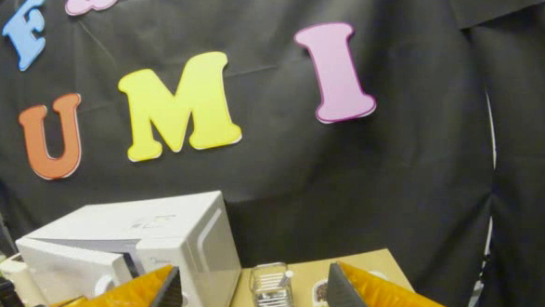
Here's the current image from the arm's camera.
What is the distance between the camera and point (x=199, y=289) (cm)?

Measured from the camera, point (x=199, y=289) is 43.2 centimetres away.

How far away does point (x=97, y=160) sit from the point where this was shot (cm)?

The camera sees point (x=97, y=160) at a depth of 81.3 centimetres.

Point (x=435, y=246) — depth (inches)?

Point (x=435, y=246) lies at roughly 31.2 inches from the camera.

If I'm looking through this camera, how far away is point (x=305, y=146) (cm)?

In this image, the depth of point (x=305, y=146) is roughly 79.3 centimetres.

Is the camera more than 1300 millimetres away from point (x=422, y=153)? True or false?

False

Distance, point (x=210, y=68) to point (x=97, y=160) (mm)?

The distance of point (x=210, y=68) from point (x=97, y=160) is about 477 millimetres.

